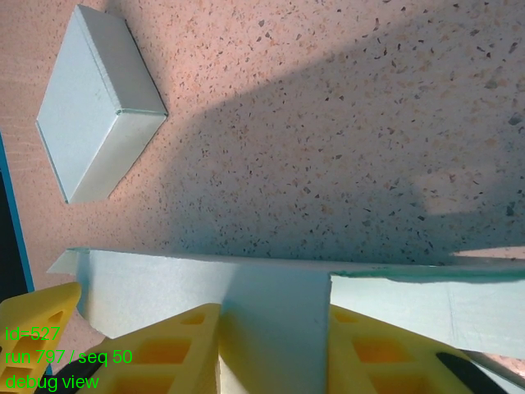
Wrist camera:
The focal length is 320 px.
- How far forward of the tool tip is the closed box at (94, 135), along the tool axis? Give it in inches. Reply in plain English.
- About 7.4 in along the axis.
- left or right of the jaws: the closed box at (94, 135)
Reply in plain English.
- Left!
